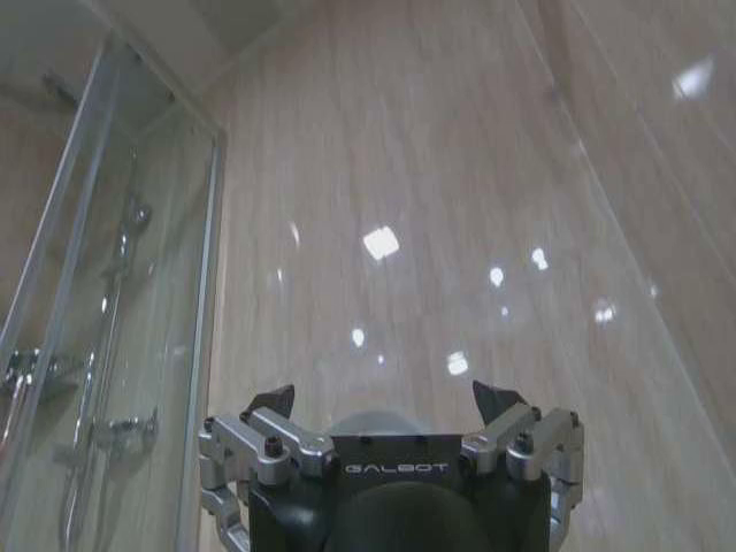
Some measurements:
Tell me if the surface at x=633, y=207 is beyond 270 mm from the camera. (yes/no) Yes.
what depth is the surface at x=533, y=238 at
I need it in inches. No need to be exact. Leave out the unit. 31
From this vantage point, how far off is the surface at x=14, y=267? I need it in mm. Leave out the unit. 1402
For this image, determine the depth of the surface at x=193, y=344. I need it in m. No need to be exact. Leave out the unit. 1.10
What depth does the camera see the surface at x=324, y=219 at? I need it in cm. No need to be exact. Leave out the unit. 109
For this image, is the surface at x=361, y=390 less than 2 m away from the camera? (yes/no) Yes.
